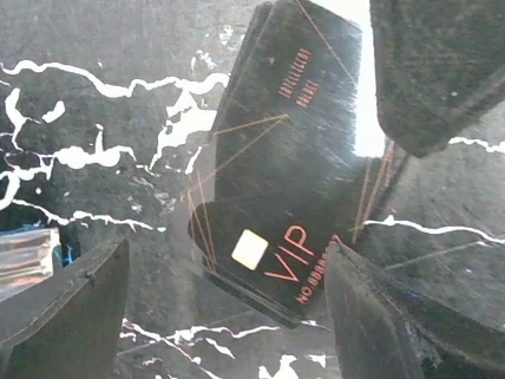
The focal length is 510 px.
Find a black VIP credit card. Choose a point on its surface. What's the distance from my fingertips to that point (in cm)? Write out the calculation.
Where the fingertips would meet: at (223, 253), depth ≈ 14.9 cm
Black VIP credit card: at (287, 188), depth ≈ 16.1 cm
Forward = object depth - fingertip depth = 16.1 - 14.9 = 1.2 cm
Right of the fingertips ≈ 2.0 cm
Down from the fingertips ≈ -1.9 cm
Straight-line distance = √(forward² + right² + down²) = √(1.2² + 2.0² + (-1.9)²) = 3.0 cm
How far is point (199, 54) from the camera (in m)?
0.180
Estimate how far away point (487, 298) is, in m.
0.157
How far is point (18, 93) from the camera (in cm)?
20.9
